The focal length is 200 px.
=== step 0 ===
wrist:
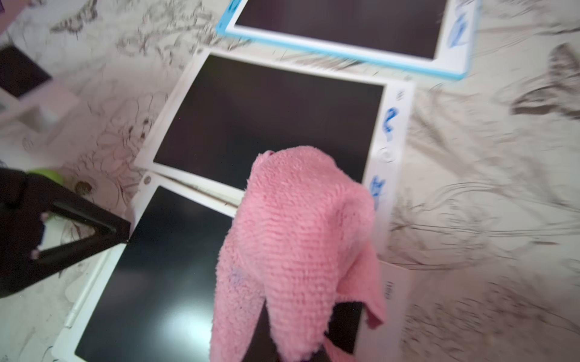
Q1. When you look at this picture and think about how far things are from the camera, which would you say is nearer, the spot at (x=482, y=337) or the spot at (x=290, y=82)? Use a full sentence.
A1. Between the spot at (x=482, y=337) and the spot at (x=290, y=82), the one more in the foreground is the spot at (x=482, y=337).

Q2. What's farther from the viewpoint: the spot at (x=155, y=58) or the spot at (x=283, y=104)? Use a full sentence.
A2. Measured from the camera, the farther of the spot at (x=155, y=58) and the spot at (x=283, y=104) is the spot at (x=155, y=58).

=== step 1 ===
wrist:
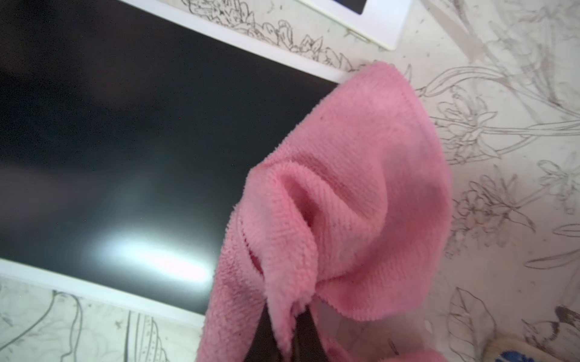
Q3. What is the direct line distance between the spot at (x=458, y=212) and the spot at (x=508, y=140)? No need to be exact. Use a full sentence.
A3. From the spot at (x=458, y=212) to the spot at (x=508, y=140) it is 0.06 meters.

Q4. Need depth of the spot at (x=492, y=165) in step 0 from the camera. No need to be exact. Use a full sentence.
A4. The distance from the camera to the spot at (x=492, y=165) in step 0 comes out to 0.17 meters.

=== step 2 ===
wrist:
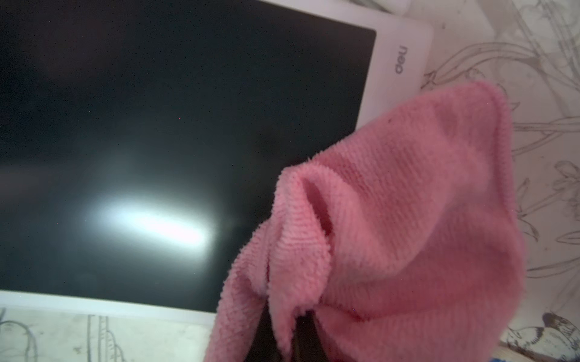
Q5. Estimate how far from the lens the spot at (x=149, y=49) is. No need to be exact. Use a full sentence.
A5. The picture puts the spot at (x=149, y=49) at a depth of 0.09 meters.

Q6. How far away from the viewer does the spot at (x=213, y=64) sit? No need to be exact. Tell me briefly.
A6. The camera depth at the spot at (x=213, y=64) is 0.09 meters.

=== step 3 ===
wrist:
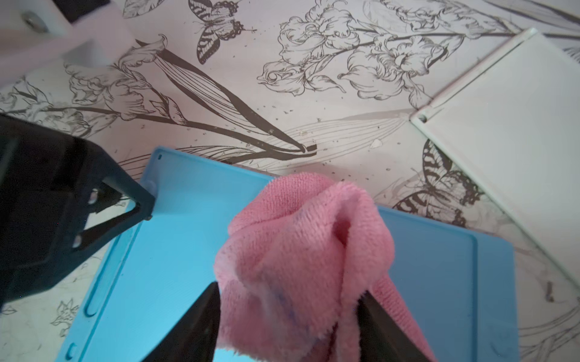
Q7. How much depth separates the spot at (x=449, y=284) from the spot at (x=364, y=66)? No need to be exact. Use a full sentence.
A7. The depth of the spot at (x=364, y=66) exceeds that of the spot at (x=449, y=284) by 0.06 meters.

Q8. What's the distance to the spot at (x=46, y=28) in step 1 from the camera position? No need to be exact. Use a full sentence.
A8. The estimated depth of the spot at (x=46, y=28) in step 1 from the camera is 0.11 meters.

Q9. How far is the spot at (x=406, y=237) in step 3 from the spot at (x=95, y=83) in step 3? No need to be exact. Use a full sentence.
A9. distance from the spot at (x=406, y=237) in step 3 to the spot at (x=95, y=83) in step 3 is roughly 0.32 meters

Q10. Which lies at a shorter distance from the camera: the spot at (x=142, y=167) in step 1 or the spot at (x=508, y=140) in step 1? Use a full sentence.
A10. Comparing the spot at (x=142, y=167) in step 1 and the spot at (x=508, y=140) in step 1, the smaller distance from the camera belongs to the spot at (x=142, y=167) in step 1.

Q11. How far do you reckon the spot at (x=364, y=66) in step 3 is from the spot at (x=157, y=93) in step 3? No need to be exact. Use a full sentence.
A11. The spot at (x=157, y=93) in step 3 lies at a distance from the spot at (x=364, y=66) in step 3 of about 0.20 meters.

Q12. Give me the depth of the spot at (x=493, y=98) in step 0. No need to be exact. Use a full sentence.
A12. Relative to the camera, the spot at (x=493, y=98) in step 0 sits at a depth of 0.19 meters.

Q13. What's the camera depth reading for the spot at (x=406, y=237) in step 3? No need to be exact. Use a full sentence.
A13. The spot at (x=406, y=237) in step 3 appears at a camera distance of 0.15 meters.

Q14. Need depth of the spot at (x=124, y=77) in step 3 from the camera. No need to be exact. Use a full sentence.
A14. The camera depth at the spot at (x=124, y=77) in step 3 is 0.21 meters.

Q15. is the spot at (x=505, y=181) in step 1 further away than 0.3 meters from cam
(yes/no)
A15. No

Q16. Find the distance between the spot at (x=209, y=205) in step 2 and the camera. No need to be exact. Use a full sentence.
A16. In camera coordinates, the spot at (x=209, y=205) in step 2 has a depth of 0.10 meters.

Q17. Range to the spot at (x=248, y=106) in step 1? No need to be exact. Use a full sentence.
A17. The spot at (x=248, y=106) in step 1 is at a depth of 0.12 meters.

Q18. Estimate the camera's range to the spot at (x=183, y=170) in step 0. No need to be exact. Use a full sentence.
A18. Seen from the camera, the spot at (x=183, y=170) in step 0 lies at a depth of 0.21 meters.

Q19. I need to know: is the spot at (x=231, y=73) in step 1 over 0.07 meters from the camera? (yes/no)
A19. Yes

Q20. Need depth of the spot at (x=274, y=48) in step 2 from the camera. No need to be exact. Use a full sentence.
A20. The depth of the spot at (x=274, y=48) in step 2 is 0.09 meters.

